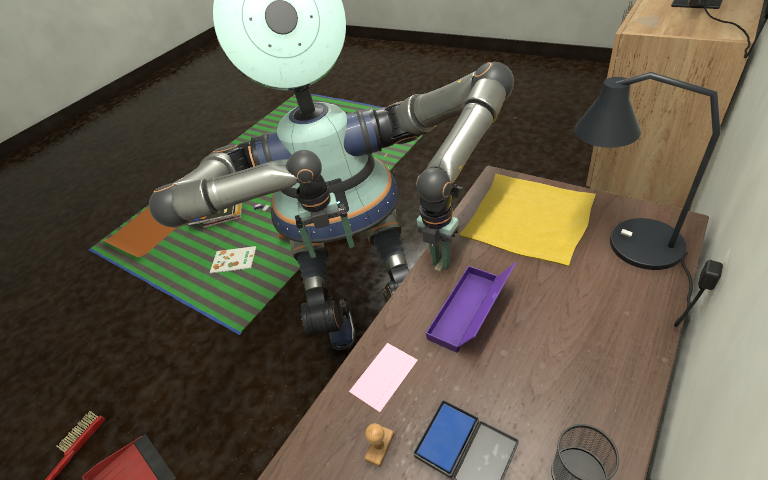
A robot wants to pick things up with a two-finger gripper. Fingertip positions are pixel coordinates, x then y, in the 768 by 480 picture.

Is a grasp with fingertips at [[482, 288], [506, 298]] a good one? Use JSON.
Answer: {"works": true}

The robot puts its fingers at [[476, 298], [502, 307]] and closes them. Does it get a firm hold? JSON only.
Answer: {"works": true}

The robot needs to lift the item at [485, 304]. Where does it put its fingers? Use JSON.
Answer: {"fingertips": [[476, 298], [501, 308]]}

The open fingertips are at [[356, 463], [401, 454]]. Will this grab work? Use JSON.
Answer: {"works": false, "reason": "misses"}

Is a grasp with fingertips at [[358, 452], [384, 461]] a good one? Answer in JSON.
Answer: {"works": false, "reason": "misses"}

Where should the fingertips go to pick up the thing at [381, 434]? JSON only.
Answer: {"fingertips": [[362, 445], [390, 432]]}

